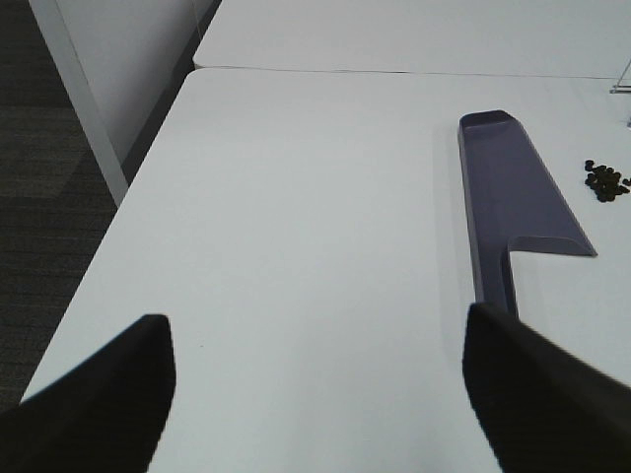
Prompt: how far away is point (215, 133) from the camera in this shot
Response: The range from the camera to point (215, 133) is 586 millimeters.

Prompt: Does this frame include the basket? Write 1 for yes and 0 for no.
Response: 0

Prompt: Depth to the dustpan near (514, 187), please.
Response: The range from the camera to the dustpan near (514, 187) is 515 millimeters.

